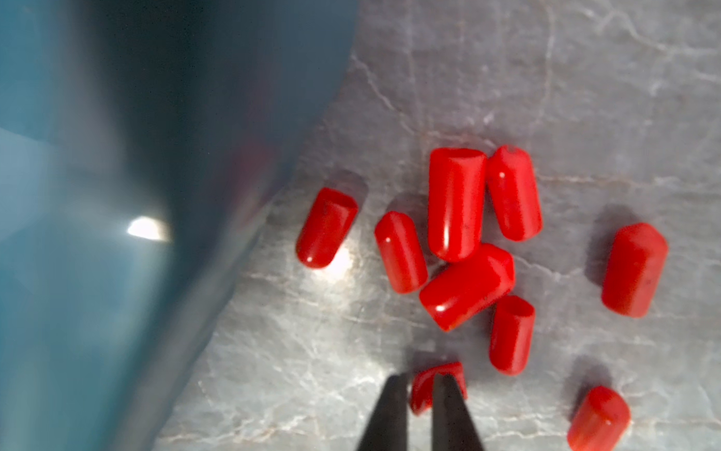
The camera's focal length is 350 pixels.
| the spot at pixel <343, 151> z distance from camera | 81mm. |
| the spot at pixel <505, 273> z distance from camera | 74mm. |
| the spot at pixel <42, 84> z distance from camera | 86mm. |
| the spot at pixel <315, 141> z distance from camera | 82mm. |
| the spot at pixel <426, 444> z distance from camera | 112mm. |
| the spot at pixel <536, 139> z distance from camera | 70mm. |
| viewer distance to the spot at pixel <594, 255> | 77mm. |
